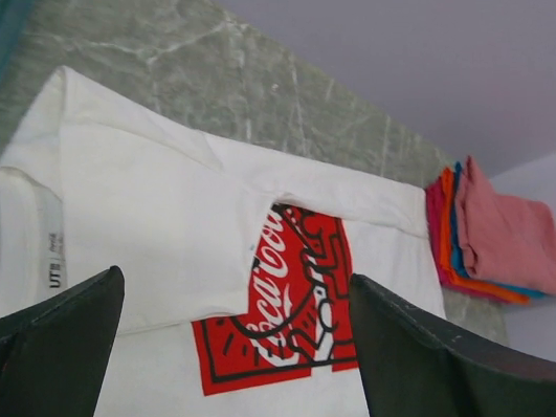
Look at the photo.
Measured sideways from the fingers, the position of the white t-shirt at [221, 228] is 2.9 centimeters left.
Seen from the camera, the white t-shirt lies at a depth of 45.4 centimeters.
